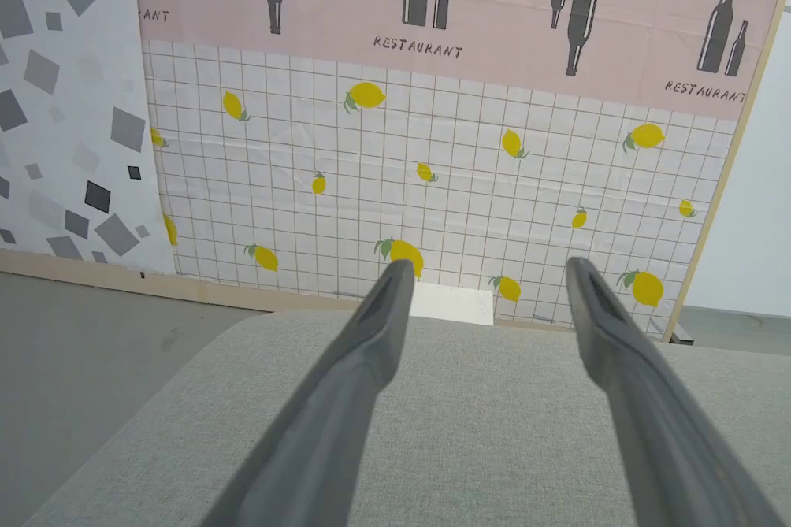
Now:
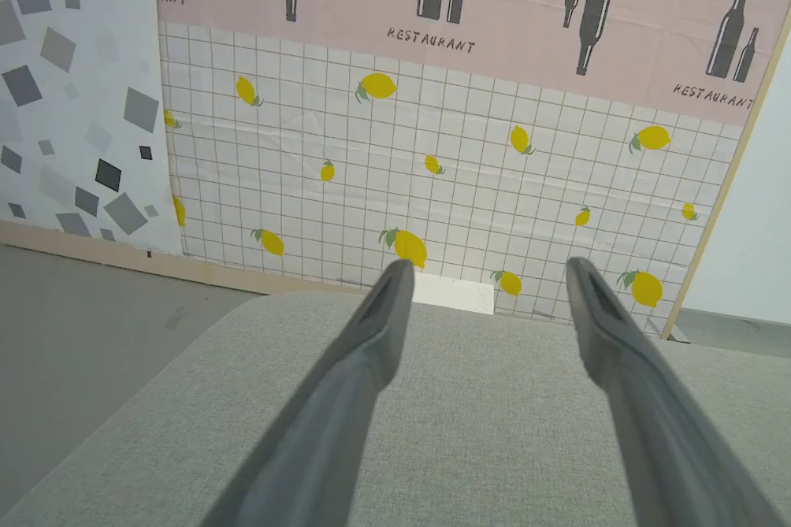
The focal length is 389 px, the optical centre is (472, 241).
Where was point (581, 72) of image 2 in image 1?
[571, 72]
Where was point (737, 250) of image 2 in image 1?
[736, 244]
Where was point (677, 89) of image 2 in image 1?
[668, 86]
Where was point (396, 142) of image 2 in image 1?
[387, 152]
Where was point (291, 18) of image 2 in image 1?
[275, 31]
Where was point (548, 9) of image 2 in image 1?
[535, 11]
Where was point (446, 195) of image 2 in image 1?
[440, 203]
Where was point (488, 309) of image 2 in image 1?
[487, 317]
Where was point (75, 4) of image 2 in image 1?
[57, 25]
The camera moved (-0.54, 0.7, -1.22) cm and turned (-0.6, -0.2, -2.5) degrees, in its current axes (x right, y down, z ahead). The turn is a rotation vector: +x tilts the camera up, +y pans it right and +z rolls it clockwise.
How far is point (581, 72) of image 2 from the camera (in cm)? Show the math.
Same point in image 1: (571, 72)
Lens distortion: small
Without the rotation = (571, 72) rotated by (0.6, 0.2, 2.5) degrees = (580, 72)
Shift in x = 580 - 581 = -1 px, too small to triangulate
Depth by eye ≈ 79.4 cm
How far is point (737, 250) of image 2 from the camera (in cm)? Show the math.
Same point in image 1: (736, 244)
Lens distortion: small
Without the rotation = (736, 244) rotated by (0.6, 0.2, 2.5) degrees = (738, 251)
Shift in x = 738 - 737 = 1 px, too small to triangulate
Depth by eye ≈ 111.2 cm
